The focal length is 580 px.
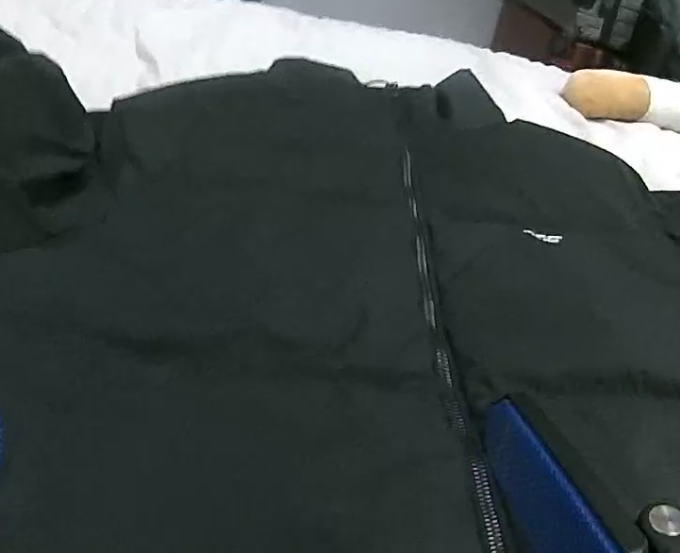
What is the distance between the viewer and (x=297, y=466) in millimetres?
235

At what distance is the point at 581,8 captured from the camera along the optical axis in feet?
5.384

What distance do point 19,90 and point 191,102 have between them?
0.148 m

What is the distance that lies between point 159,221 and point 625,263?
0.341 metres

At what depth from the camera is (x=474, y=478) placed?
25.0cm

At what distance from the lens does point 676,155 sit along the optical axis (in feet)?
2.367

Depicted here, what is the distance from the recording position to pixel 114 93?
0.514 meters

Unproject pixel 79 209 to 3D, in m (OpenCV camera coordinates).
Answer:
(-0.162, -0.041, 0.338)

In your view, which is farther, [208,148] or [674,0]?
[674,0]

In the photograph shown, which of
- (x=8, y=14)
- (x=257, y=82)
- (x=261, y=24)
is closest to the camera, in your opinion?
(x=257, y=82)

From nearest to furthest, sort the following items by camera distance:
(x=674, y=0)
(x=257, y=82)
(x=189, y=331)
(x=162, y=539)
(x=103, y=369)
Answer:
(x=162, y=539)
(x=103, y=369)
(x=189, y=331)
(x=257, y=82)
(x=674, y=0)

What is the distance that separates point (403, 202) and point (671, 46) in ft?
5.882

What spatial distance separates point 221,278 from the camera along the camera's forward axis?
0.319 metres

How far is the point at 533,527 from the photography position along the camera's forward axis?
0.307 feet

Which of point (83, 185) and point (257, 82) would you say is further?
point (257, 82)

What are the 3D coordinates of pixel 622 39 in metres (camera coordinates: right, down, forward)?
(0.997, -0.767, 1.706)

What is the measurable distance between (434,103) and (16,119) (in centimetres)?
36.0

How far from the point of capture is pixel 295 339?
29.7 cm

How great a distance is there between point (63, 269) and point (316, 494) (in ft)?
0.596

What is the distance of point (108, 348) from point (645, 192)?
1.563 feet

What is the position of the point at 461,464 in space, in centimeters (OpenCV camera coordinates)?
(5.8, 8.6, 25.6)

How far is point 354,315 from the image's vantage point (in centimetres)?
32.0

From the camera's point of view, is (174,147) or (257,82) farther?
(257,82)
